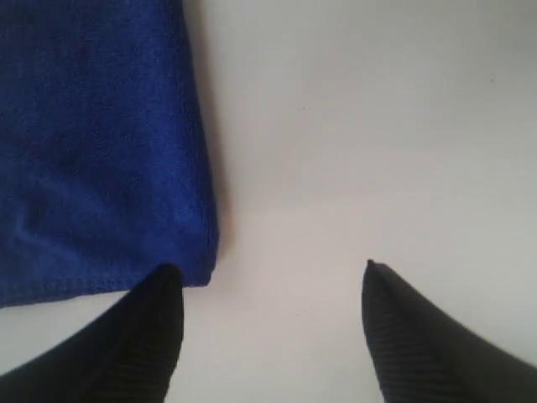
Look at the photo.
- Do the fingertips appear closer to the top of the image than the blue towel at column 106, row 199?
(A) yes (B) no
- B
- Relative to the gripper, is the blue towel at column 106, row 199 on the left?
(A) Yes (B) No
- A
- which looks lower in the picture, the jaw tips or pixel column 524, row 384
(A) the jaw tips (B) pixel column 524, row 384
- B
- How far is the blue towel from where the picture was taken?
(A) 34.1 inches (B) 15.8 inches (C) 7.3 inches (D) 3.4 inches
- C
